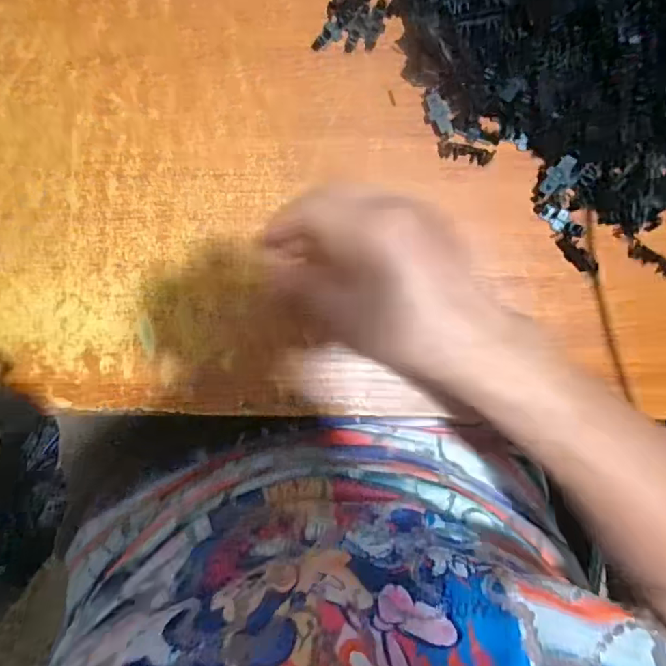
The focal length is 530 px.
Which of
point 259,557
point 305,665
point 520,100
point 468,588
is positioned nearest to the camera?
point 305,665

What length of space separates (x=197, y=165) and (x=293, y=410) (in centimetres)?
17.4

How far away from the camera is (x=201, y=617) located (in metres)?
0.241

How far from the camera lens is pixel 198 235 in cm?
34.0

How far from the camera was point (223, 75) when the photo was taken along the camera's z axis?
0.339m

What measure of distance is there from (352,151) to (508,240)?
11.9 centimetres

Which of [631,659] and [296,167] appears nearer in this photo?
[631,659]

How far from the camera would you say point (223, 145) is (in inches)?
13.35

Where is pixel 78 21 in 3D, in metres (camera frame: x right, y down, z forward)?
(-0.173, -0.213, 0.335)

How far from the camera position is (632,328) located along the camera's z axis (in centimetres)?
34.9

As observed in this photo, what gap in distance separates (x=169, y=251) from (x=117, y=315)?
54 mm

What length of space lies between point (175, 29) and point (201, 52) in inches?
0.92

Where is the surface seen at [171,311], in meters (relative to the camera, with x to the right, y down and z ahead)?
(-0.106, -0.015, 0.340)

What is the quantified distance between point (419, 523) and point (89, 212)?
282 mm

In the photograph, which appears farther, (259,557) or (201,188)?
(201,188)

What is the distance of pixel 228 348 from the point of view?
0.343 meters

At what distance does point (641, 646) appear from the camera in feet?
0.736

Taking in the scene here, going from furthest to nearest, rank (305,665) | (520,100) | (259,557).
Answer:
(520,100)
(259,557)
(305,665)

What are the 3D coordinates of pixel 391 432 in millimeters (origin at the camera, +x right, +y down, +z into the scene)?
(44, 75, 419)

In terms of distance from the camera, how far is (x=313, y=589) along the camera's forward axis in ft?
0.782

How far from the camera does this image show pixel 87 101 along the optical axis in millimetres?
337

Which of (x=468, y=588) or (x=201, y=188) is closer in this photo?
(x=468, y=588)

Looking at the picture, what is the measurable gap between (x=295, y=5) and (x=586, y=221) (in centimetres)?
24.3
